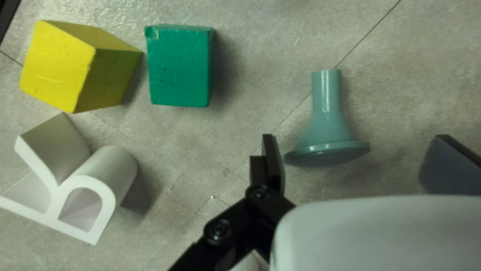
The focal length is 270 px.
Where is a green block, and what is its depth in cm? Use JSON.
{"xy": [180, 68], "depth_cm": 14.0}
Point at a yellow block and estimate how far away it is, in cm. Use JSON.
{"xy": [80, 65], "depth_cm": 13.5}
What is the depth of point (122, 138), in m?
0.19
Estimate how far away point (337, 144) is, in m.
0.15
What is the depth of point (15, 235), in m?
0.23
